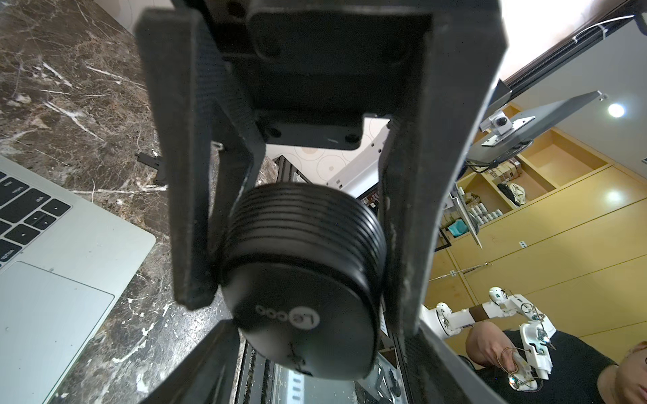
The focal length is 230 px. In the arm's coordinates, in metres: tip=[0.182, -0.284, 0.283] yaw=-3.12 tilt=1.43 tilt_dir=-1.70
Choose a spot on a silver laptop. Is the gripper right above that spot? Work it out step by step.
Silver laptop: pixel (72, 253)
Spot straight below the gripper: below the image
Offset right in the image ~ -0.116 m
Offset up in the image ~ 0.117 m
Image right, in the arm's axes = (cos(yaw), sin(yaw)) = (cos(-3.12), sin(-3.12)) = (-1.000, -0.022)
Image up, in the arm's axes = (-sin(yaw), cos(yaw)) = (0.022, -1.000)
Move = offset right * image right + offset up * image up = -0.116 * (-1.000, -0.022) + 0.117 * (0.022, -1.000) = (0.119, -0.114) m
Goal = tip + move = (0.182, -0.284) + (0.119, -0.114) = (0.301, -0.398) m
Length of the move = sqrt(0.119**2 + (-0.114)**2) = 0.165 m
Lined up (within 0.02 m)? 0.165 >= 0.02, so no
